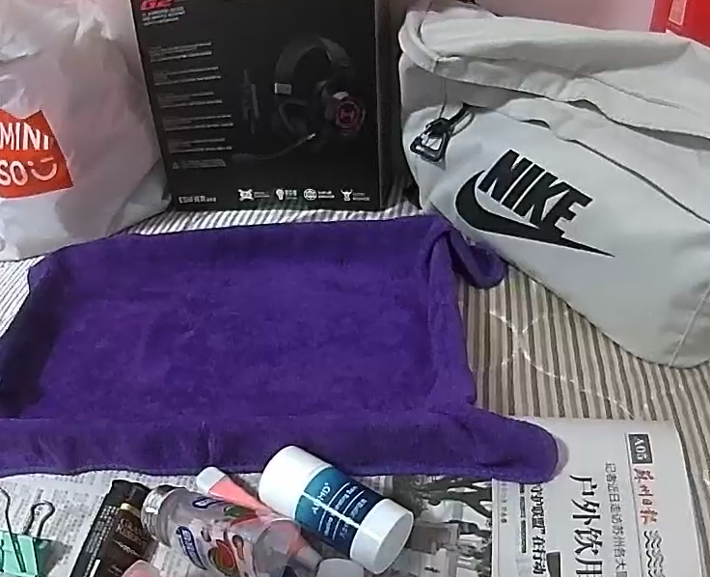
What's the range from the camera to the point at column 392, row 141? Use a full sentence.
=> The camera sees the point at column 392, row 141 at a depth of 21.2 inches.
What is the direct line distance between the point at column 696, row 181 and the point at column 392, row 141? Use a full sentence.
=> The point at column 392, row 141 lies at a distance from the point at column 696, row 181 of about 11.3 inches.
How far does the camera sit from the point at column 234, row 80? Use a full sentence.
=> Along the camera's viewing axis, the point at column 234, row 80 is 19.5 inches out.
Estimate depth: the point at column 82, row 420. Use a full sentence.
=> The estimated depth of the point at column 82, row 420 from the camera is 12.7 inches.
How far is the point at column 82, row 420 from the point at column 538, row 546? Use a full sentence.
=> A string stretched from the point at column 82, row 420 to the point at column 538, row 546 would measure 10.6 inches.
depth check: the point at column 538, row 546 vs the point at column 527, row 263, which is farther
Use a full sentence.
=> Depth comparison of the point at column 538, row 546 and the point at column 527, row 263: the farther is the point at column 527, row 263.
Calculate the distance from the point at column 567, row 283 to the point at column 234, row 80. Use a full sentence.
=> Going straight from the point at column 567, row 283 to the point at column 234, row 80 covers 12.7 inches.
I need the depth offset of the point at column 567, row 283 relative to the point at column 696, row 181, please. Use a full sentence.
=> The extra depth of the point at column 567, row 283 over the point at column 696, row 181 is 3.6 inches.
